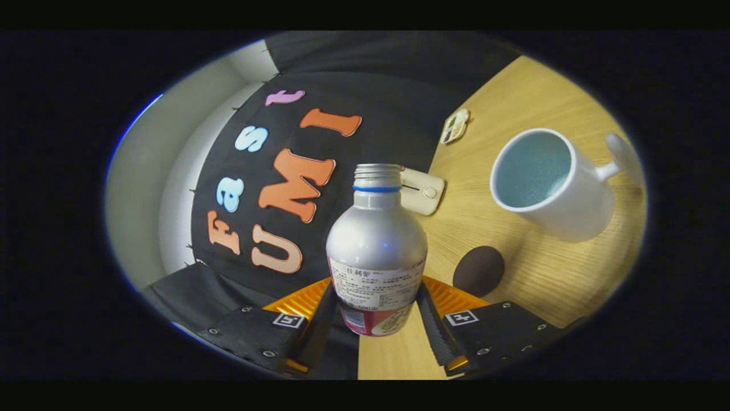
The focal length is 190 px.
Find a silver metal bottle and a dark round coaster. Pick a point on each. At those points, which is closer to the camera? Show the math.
Silver metal bottle: pixel (376, 240), depth ~ 9.7 cm
Dark round coaster: pixel (478, 270), depth ~ 23.1 cm
Comparison: 9.7 < 23.1
Closer to the camera: silver metal bottle
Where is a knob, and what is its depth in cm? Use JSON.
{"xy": [429, 193], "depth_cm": 44.9}
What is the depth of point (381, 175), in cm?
10.0
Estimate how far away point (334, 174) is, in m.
0.78
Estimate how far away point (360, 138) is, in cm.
74.8
